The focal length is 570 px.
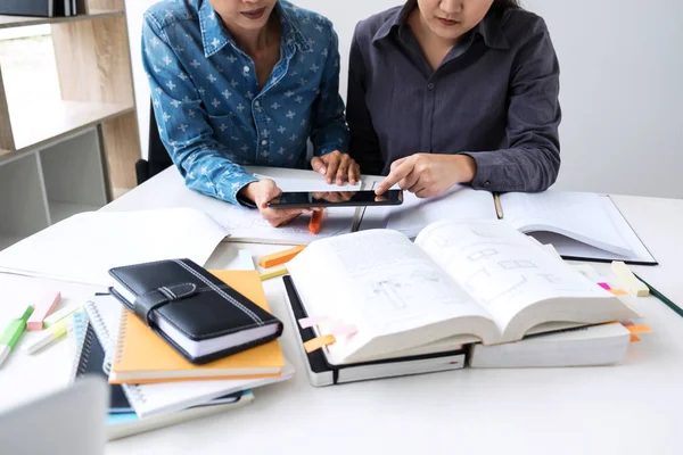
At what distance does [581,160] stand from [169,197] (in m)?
1.78

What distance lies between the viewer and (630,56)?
2.07 meters

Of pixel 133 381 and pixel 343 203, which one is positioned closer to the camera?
pixel 133 381

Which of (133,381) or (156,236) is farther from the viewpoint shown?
(156,236)

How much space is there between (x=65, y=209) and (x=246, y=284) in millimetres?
1758

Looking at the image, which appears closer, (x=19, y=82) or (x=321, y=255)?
(x=321, y=255)

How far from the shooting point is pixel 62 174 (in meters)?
2.18

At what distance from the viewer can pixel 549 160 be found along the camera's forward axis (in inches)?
45.7

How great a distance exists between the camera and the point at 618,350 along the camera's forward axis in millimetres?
620

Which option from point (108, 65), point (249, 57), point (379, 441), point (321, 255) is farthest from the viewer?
point (108, 65)

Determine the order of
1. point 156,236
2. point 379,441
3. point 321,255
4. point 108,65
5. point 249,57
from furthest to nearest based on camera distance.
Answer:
point 108,65 → point 249,57 → point 156,236 → point 321,255 → point 379,441

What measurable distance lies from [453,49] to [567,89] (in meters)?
1.14

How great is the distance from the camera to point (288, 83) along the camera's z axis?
3.99 ft

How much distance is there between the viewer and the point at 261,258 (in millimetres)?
828

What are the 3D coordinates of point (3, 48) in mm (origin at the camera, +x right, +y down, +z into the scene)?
(-1270, -674, 2139)

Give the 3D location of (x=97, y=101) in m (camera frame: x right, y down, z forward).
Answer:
(-0.97, -0.50, 2.25)

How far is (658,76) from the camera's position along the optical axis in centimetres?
208

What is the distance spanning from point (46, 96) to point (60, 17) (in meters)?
0.56

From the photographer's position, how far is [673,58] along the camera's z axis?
2051mm

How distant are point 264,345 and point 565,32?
1.94 meters

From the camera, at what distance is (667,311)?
0.74 m

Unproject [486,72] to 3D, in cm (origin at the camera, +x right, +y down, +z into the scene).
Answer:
(32, -34, 124)

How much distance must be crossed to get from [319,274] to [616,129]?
191cm
